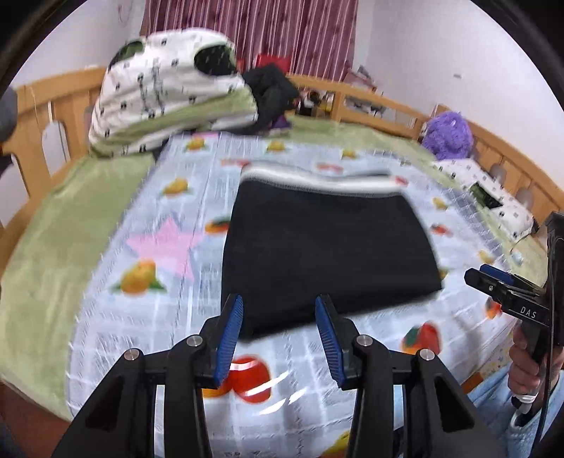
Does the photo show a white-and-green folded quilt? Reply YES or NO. YES
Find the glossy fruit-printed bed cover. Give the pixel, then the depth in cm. (169, 246), 30 centimetres
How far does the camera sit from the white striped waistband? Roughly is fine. 38 centimetres, roughly.
